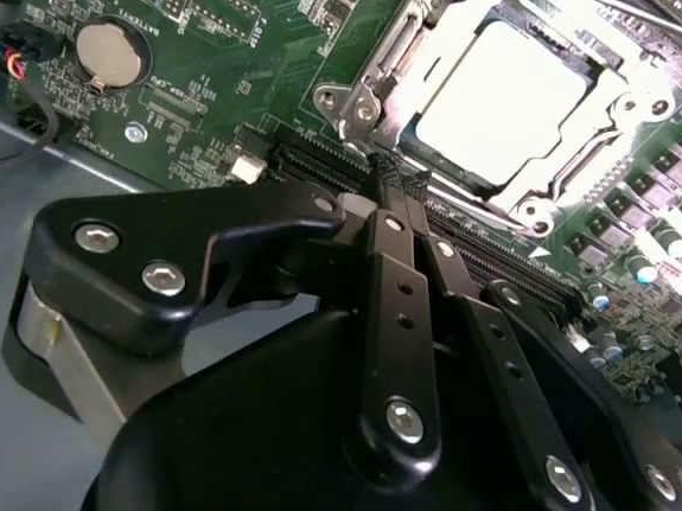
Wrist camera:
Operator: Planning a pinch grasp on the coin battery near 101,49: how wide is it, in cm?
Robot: roughly 2.3 cm
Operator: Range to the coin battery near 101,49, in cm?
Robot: Somewhere near 14.5 cm.
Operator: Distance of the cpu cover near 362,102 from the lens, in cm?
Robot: Roughly 15.0 cm.
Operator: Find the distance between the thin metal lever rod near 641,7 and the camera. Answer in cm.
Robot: Somewhere near 13.6 cm.
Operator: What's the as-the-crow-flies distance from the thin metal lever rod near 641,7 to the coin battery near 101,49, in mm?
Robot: Somewhere around 163 mm.
